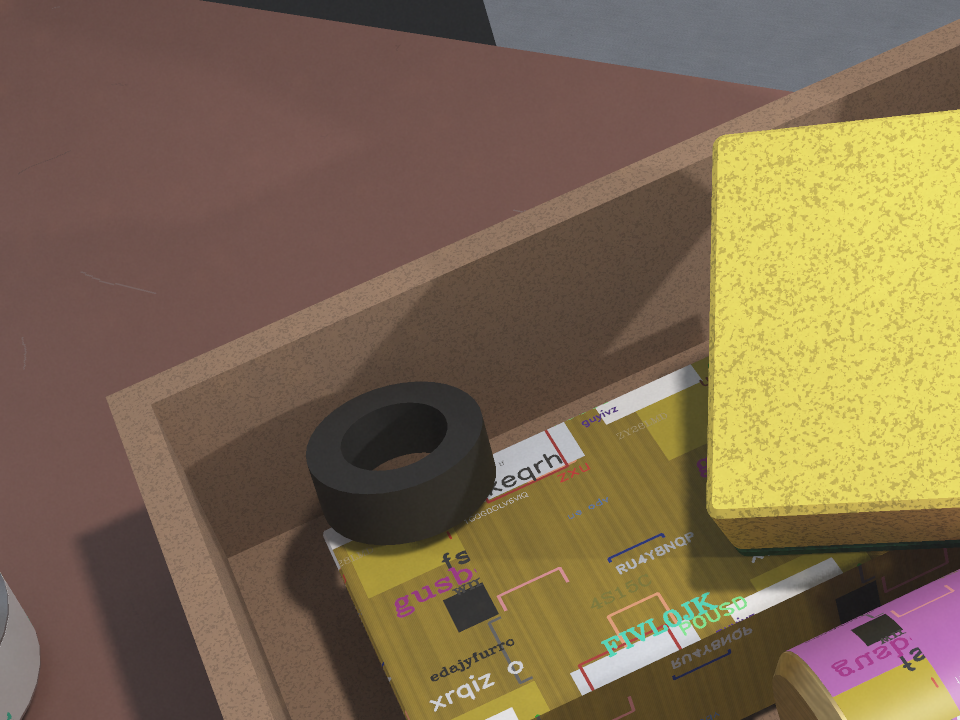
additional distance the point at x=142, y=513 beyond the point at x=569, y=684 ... 149 millimetres.
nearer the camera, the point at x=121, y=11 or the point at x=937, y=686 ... The point at x=937, y=686.
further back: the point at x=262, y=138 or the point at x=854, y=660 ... The point at x=262, y=138.
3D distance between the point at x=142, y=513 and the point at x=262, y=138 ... 195 millimetres.
